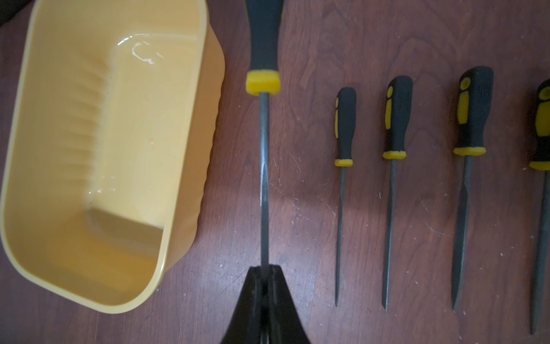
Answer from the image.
[request] Of the two, the storage box at x=133, y=143 and the table at x=304, y=226, which one is farther back? Reply in plain English.
[reply] I think the storage box.
[request] What's the camera depth reading for the point at x=164, y=315? Reply in plain English.
[reply] 20.4 centimetres.
[request] What is the depth value of the point at x=296, y=146? Reply in plain English.
[reply] Maybe 18.3 centimetres.
[request] Compute the depth of the point at x=209, y=299 in camera coordinates. Reply in plain English.
[reply] Somewhere near 19.5 centimetres.
[request] what is distance of the point at x=353, y=127 to the camera
Reply in plain English.
[reply] About 16.2 centimetres.
[request] Along the viewing direction, how far away is the point at x=368, y=149? Reply in plain English.
[reply] Around 17.1 centimetres.
